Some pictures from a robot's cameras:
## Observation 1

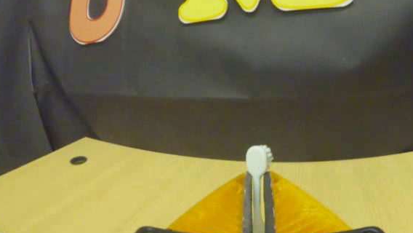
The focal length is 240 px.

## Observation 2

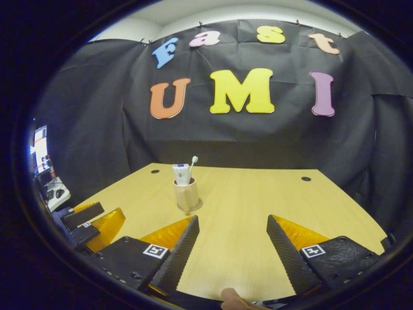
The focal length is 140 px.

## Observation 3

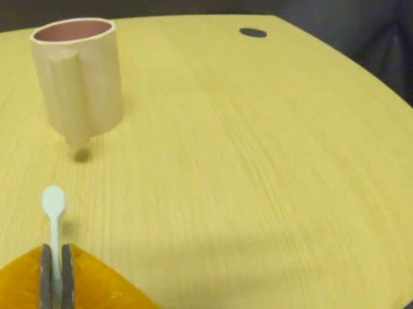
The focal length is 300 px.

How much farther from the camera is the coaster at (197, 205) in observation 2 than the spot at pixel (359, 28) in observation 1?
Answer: 14 cm
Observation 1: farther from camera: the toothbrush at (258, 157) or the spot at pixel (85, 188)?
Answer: The spot at pixel (85, 188)
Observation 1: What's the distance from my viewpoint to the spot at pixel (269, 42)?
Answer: Around 39 cm
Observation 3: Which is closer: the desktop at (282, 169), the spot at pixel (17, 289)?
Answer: The spot at pixel (17, 289)
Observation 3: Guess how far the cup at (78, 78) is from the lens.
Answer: Around 19 cm
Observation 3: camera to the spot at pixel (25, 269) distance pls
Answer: Around 10 cm
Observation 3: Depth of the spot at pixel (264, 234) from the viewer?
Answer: Around 20 cm
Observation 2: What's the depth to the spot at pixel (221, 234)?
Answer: Around 31 cm
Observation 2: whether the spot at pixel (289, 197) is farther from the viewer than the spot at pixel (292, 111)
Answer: No
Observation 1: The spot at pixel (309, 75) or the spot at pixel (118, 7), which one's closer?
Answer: The spot at pixel (309, 75)
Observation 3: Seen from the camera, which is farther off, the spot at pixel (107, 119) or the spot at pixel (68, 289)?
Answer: The spot at pixel (107, 119)
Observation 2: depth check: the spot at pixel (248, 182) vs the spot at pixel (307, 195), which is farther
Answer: The spot at pixel (248, 182)
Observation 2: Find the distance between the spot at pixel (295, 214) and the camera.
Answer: Around 33 cm
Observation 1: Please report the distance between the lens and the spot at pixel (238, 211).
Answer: Around 11 cm
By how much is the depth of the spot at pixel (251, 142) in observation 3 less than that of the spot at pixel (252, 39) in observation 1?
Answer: 12 cm
